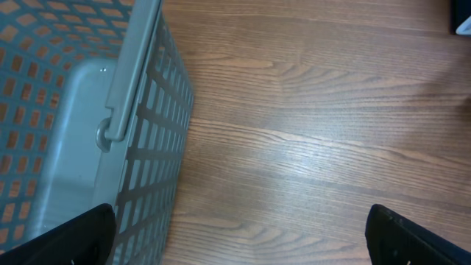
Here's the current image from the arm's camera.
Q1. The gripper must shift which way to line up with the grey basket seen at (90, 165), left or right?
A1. left

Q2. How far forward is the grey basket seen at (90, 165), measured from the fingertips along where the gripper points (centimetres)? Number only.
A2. 28.4

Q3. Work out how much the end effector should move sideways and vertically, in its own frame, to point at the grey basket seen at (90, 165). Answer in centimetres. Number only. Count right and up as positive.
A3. (-26.1, -16.7)

